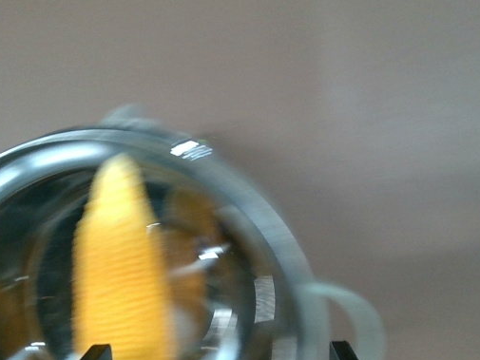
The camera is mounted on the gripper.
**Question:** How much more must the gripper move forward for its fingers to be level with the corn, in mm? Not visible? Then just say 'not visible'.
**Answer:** About 35mm

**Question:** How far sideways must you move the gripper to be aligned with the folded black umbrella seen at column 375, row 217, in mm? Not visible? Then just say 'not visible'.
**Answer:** not visible

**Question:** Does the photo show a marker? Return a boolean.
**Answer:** False

